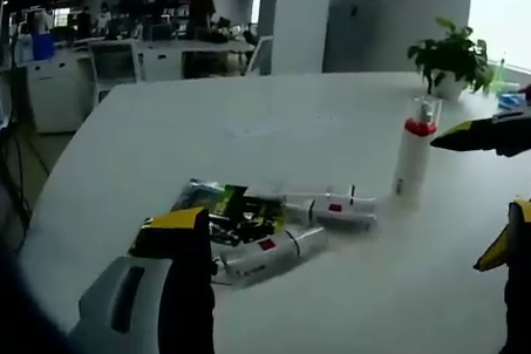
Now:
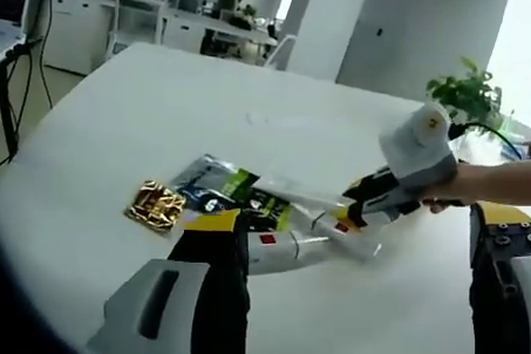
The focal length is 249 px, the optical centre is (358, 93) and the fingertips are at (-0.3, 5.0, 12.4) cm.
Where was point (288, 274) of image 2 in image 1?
[294, 271]
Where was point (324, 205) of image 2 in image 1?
[315, 197]
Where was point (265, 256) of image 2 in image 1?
[269, 261]
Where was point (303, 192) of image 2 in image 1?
[292, 190]
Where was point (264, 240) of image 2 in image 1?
[264, 247]
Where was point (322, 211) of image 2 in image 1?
[313, 199]
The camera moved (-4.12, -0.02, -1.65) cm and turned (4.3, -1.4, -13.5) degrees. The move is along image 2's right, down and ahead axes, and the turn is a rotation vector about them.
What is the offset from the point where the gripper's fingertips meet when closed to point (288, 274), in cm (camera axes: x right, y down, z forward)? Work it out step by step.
In image 1: (294, 271)
Lens distortion: too large to triangulate
Depth: about 19.9 cm
Right of the camera: about -7.2 cm
Down from the camera: about 18.7 cm
Offset = (right, down, depth) - fingertips = (-7.2, 18.7, 19.9) - (-0.3, 5.0, 12.4) = (-6.9, 13.7, 7.5) cm
Between the fingers? no
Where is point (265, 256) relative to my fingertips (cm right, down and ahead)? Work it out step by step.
In image 1: (269, 261)
Lens distortion: too large to triangulate
Depth: about 19.9 cm
Right of the camera: about -9.4 cm
Down from the camera: about 16.4 cm
Offset = (right, down, depth) - fingertips = (-9.4, 16.4, 19.9) - (-0.3, 5.0, 12.4) = (-9.1, 11.4, 7.5) cm
Between the fingers? no
